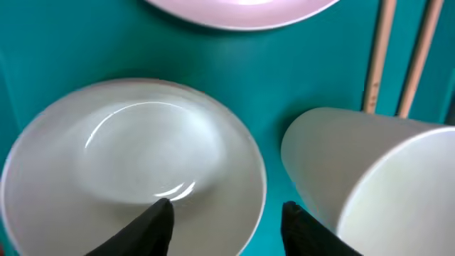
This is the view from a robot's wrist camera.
**How far is it from the fingertips to the pale pink plate near [226, 14]? Reply in plain English.**
Something like 104 mm.

